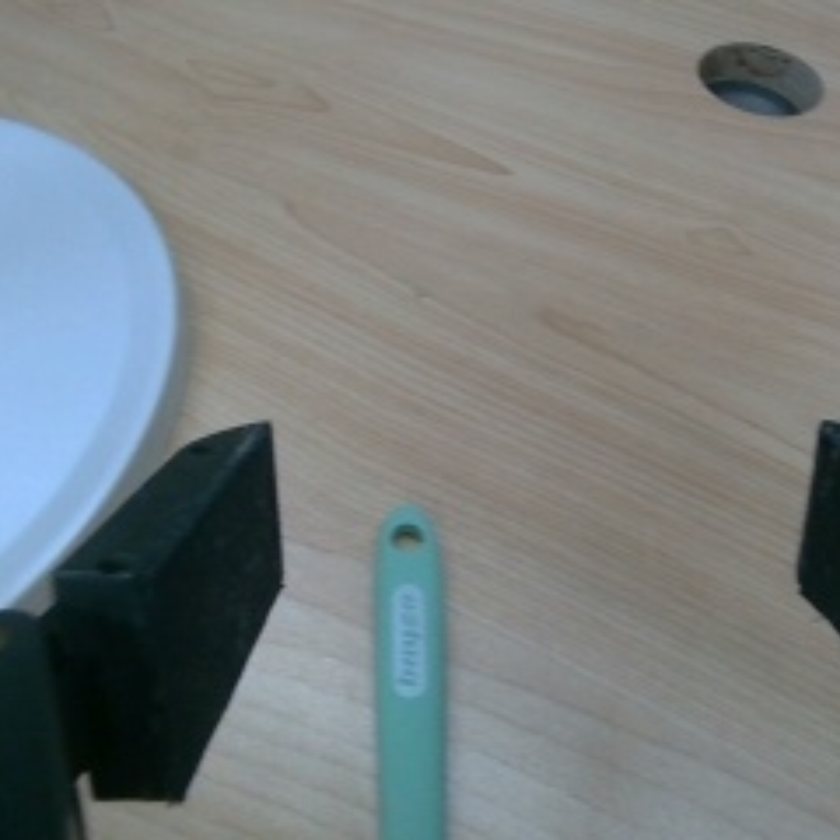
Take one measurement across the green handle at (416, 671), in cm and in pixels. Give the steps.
True size ≈ 1.4 cm
Edges: (380, 672), (447, 671)
Size in pixels = √((447 − 380)² + (672 − 671)²) = 67 px
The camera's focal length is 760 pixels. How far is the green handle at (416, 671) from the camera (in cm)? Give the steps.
Distance = focal length × true size ÷ size in pixels = 760 × 1.4 ÷ 67 = 15.9 cm
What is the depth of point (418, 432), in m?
0.200
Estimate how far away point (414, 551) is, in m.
0.173
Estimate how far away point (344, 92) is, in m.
0.279
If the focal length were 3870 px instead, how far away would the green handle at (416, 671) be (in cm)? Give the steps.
Distance = focal length × true size ÷ size in pixels = 3870 × 1.4 ÷ 67 = 80.9 cm
